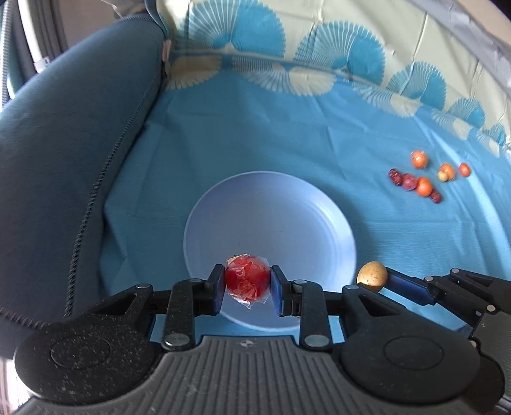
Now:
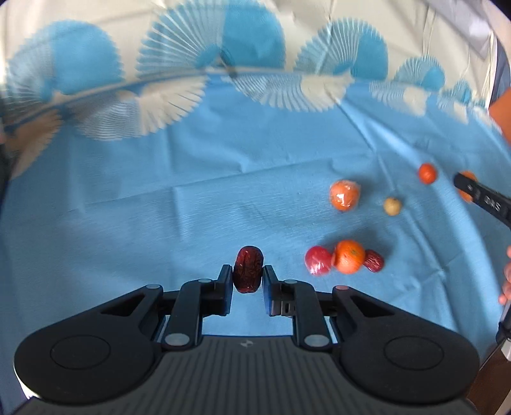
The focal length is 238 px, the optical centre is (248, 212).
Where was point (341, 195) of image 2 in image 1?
[417, 158]
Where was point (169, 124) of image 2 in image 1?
[314, 94]
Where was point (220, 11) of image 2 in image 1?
[352, 36]
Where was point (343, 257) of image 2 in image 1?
[421, 183]
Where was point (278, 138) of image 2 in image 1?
[381, 123]
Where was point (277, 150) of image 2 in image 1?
[381, 128]
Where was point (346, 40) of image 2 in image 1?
[421, 76]
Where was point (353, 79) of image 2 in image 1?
[421, 103]
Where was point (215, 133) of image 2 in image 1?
[345, 108]
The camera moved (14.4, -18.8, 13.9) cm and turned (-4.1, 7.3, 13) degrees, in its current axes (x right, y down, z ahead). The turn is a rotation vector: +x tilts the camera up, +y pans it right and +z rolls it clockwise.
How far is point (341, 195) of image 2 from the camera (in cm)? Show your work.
In image 1: (417, 158)
Lens distortion: too large to triangulate
Estimated depth ≈ 26.5 cm
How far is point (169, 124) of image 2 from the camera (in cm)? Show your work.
In image 1: (314, 94)
Lens distortion: too large to triangulate
Estimated depth ≈ 33.1 cm
